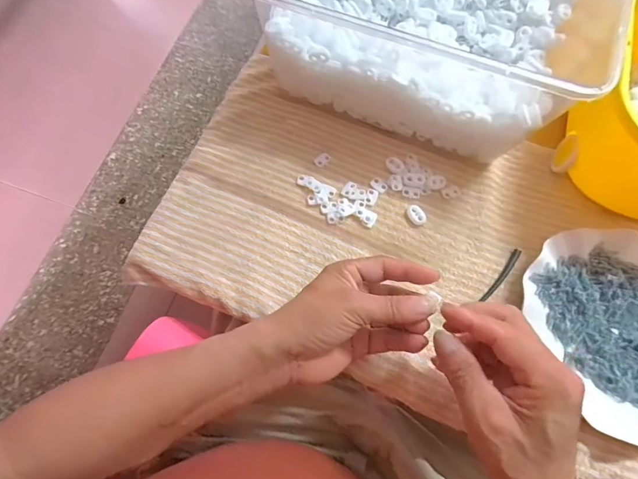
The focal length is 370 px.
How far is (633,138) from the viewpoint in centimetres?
33.0

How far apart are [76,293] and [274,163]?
736 millimetres

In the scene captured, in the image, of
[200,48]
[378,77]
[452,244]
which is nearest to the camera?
[378,77]

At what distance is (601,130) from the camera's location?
1.151 feet

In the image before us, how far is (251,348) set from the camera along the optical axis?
27.0cm

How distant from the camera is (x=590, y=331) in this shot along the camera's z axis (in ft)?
1.172

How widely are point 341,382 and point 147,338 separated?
0.214 m

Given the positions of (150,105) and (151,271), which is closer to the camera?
(151,271)

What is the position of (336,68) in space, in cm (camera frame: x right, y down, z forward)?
(1.5, -16.5, 35.6)

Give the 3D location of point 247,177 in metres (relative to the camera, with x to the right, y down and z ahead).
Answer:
(-0.082, -0.069, 0.403)

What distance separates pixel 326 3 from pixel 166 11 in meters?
1.346

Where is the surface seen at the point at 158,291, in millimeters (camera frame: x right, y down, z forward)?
(-375, 122, 819)

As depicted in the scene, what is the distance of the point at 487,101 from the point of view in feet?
1.193

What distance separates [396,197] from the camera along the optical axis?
0.402 m

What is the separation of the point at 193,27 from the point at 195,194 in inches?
41.50

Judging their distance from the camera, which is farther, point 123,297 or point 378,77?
point 123,297

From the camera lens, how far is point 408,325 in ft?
0.928

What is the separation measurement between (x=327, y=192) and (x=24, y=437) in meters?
0.327

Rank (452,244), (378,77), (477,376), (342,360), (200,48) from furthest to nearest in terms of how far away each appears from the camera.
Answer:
1. (200,48)
2. (452,244)
3. (378,77)
4. (342,360)
5. (477,376)

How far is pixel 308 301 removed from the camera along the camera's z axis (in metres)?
0.280

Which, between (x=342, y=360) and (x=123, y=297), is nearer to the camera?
(x=342, y=360)

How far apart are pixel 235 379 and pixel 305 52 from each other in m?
0.301

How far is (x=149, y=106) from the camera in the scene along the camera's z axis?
1.044m
